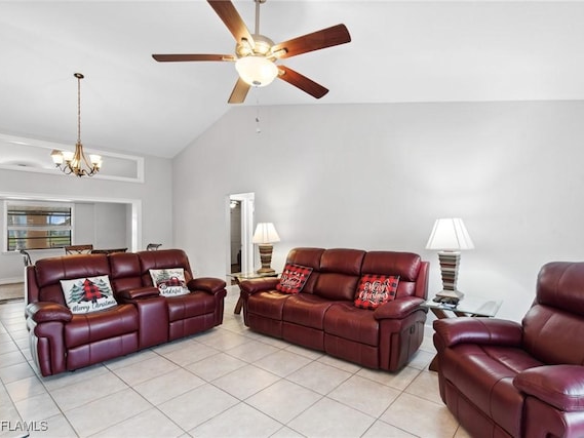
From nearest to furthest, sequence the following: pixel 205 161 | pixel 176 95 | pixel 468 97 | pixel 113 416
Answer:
pixel 113 416
pixel 468 97
pixel 176 95
pixel 205 161

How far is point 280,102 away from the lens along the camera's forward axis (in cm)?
474

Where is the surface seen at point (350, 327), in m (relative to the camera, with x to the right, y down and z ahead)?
(0.55, 1.02, 2.85)

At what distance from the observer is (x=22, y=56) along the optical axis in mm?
3876

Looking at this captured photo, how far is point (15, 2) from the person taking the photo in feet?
10.2

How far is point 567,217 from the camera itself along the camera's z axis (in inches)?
115

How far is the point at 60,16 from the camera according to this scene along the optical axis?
3252mm

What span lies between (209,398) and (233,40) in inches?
137

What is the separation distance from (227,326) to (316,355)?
1.47 meters

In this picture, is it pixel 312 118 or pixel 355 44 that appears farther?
pixel 312 118

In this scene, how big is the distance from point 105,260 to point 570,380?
164 inches

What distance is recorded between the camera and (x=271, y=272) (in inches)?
175

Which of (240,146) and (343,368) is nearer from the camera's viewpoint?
(343,368)

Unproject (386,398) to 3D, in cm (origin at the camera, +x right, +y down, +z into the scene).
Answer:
(74, 140, 234)

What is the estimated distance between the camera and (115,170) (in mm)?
6883

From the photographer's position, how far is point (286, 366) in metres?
2.91

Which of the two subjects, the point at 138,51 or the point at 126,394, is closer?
the point at 126,394

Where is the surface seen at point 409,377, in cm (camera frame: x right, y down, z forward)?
(104, 141, 265)

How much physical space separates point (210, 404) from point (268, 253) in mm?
2466

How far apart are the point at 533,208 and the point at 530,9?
188 centimetres

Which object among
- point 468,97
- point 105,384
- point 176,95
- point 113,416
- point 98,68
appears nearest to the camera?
point 113,416

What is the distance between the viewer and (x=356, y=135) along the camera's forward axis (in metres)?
4.12

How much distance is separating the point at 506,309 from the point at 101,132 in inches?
265
